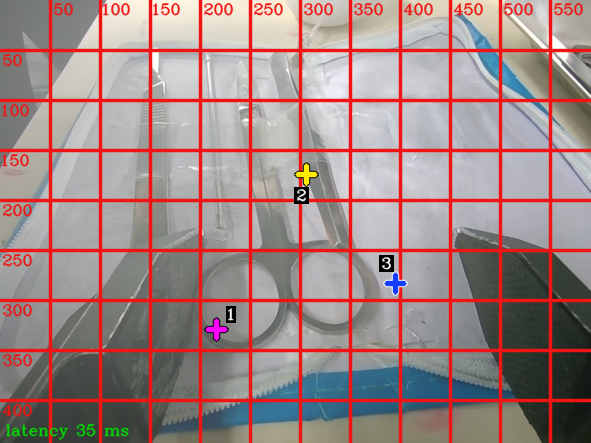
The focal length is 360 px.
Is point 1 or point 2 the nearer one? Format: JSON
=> {"answer": "point 1"}
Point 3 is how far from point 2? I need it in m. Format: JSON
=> {"answer_m": 0.044}
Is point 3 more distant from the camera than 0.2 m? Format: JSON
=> {"answer": false}
